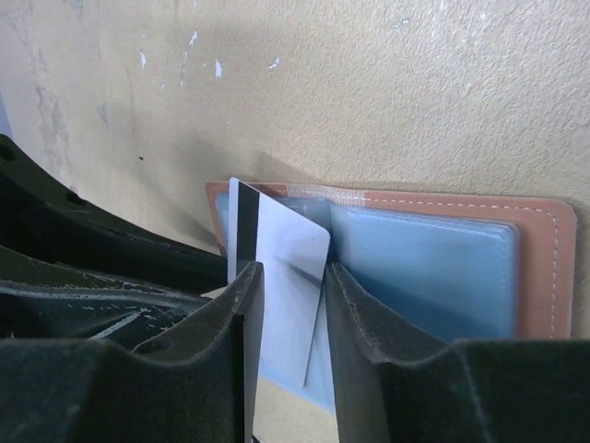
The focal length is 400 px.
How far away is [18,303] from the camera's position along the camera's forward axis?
0.499ft

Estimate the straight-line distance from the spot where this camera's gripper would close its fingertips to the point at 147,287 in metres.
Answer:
0.059

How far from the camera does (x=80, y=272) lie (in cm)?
15.3

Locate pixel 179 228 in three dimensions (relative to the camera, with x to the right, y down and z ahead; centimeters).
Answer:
(-7.3, 0.4, 25.3)

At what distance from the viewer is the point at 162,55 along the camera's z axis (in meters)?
0.206

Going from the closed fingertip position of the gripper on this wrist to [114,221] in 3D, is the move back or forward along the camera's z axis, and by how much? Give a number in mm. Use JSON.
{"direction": "forward", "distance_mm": 34}

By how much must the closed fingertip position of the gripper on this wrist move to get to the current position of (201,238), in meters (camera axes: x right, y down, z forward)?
(-0.055, -0.008, 0.087)

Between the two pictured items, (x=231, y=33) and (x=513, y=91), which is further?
(x=231, y=33)

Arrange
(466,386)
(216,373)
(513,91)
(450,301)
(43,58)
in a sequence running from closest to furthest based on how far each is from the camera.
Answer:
(466,386) → (216,373) → (513,91) → (450,301) → (43,58)

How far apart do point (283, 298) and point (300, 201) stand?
4.3 cm

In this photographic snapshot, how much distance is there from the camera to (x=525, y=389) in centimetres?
3.1

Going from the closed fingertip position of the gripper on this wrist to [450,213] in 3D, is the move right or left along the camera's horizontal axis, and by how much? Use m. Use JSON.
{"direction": "right", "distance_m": 0.046}

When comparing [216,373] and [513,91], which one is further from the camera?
[513,91]

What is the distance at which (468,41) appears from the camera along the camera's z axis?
0.101 meters

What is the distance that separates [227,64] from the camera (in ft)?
0.563

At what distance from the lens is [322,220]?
148mm

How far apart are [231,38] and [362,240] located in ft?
0.325

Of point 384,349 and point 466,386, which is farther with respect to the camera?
point 384,349

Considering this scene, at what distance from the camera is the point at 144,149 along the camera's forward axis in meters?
0.255

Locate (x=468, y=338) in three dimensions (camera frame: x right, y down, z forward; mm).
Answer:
(51, 34, 116)

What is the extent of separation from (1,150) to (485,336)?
20.0cm

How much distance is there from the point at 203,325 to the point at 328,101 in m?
0.088

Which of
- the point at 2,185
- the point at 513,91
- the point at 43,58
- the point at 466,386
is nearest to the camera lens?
the point at 466,386

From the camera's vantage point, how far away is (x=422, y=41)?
0.358 ft

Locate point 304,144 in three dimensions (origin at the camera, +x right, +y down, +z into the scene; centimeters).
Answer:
(0.4, -2.9, 15.3)

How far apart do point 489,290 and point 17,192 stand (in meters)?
0.182

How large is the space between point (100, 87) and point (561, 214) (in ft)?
0.929
